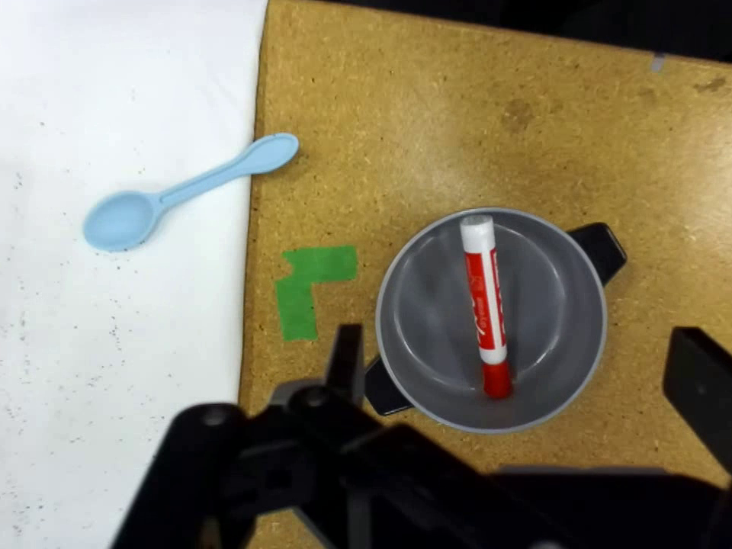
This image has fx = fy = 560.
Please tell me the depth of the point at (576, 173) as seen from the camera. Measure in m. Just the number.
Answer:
0.337
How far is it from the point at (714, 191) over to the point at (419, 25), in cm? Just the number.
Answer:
20.8
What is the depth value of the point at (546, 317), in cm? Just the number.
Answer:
32.8
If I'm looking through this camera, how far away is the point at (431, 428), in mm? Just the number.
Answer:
363
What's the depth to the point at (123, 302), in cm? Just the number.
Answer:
37.0
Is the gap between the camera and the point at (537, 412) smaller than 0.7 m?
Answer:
yes
